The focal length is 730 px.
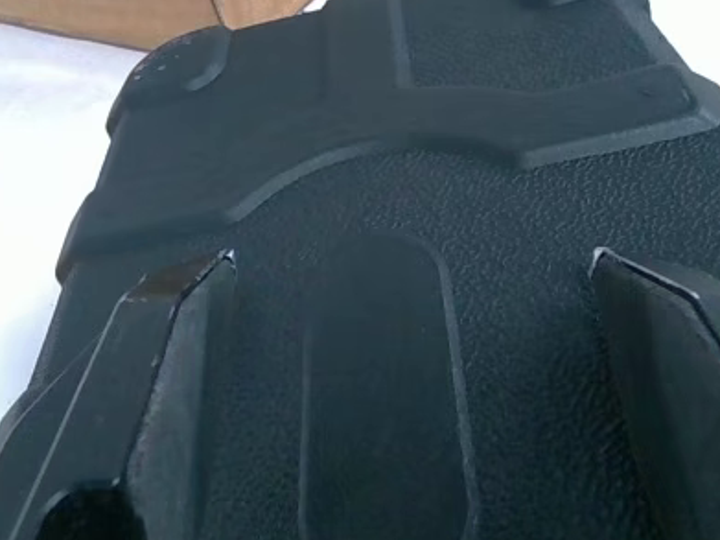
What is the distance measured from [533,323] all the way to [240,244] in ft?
0.181

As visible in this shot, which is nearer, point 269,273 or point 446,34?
point 269,273

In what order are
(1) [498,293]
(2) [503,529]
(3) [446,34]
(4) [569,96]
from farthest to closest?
1. (3) [446,34]
2. (4) [569,96]
3. (1) [498,293]
4. (2) [503,529]

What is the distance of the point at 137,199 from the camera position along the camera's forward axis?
15.3cm

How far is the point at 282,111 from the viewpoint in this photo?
16.1 cm

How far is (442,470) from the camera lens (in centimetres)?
9.0

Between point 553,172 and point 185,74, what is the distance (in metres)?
0.102

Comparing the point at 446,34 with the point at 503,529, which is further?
the point at 446,34

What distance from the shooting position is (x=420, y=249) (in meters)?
0.117

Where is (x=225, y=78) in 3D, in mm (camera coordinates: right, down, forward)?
(-33, -48, 180)

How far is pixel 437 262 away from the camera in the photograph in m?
0.114

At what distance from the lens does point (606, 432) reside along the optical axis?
0.089 meters

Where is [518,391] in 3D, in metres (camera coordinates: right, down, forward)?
(0.020, 0.016, 0.095)

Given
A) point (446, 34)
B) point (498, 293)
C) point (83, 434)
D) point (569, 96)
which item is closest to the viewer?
point (83, 434)

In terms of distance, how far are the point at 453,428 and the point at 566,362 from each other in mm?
17

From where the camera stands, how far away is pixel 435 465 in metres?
0.091

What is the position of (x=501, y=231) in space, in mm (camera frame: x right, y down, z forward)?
(22, -6, 116)

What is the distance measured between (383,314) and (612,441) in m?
0.037

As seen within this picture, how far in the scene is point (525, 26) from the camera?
0.158 m

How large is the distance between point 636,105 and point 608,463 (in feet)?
0.217

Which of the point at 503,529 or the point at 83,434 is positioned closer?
the point at 83,434

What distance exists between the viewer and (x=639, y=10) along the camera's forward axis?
158 mm

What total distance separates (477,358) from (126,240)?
0.257ft
